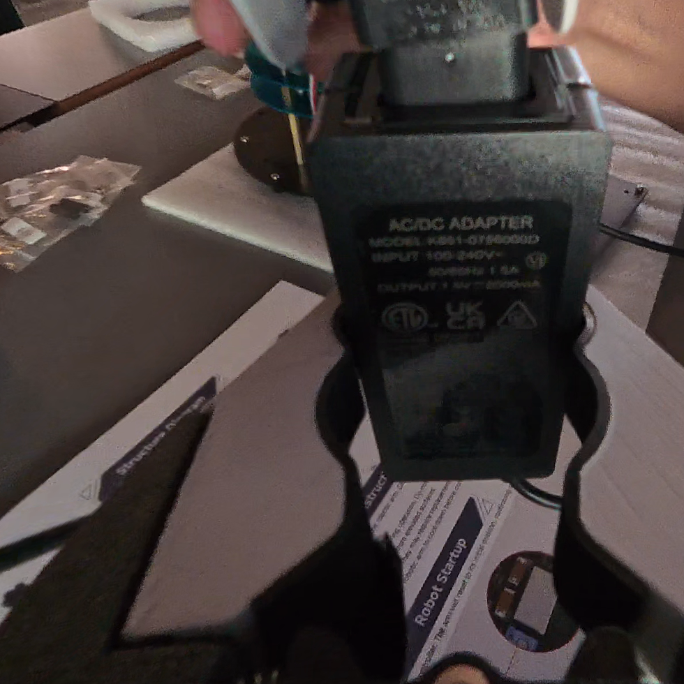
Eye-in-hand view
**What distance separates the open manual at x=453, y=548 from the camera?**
212mm.

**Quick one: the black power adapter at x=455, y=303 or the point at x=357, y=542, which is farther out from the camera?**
The black power adapter at x=455, y=303.

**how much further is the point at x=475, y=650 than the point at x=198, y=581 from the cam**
116mm.

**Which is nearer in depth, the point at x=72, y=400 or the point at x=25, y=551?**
The point at x=25, y=551.

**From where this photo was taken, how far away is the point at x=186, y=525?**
79mm.

